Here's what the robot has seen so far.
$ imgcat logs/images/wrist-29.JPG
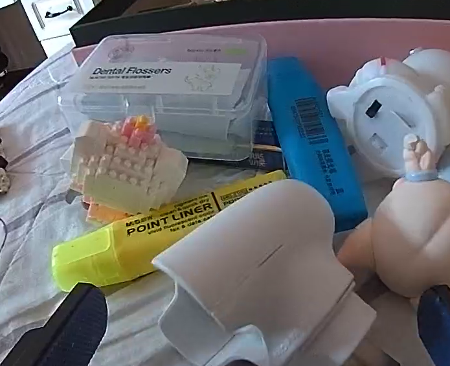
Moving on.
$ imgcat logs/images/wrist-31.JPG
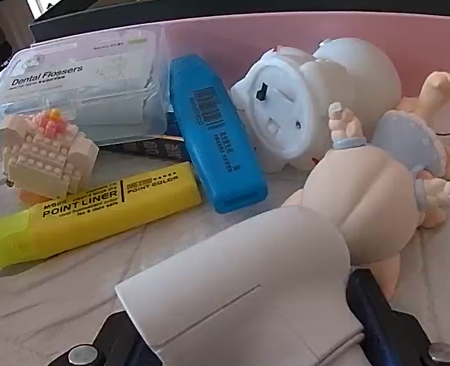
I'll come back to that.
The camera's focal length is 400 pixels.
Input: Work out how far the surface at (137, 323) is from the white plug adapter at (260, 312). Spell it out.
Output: Three centimetres
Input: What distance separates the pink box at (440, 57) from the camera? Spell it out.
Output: Sixteen centimetres
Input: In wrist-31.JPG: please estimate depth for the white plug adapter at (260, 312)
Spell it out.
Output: Eight centimetres
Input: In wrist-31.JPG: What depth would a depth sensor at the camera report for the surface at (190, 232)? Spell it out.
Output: Fifteen centimetres
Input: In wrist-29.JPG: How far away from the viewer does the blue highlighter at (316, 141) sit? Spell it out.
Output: Fifteen centimetres
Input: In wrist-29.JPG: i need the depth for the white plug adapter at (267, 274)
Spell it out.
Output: Nine centimetres
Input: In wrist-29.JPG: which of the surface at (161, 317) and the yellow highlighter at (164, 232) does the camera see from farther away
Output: The yellow highlighter at (164, 232)
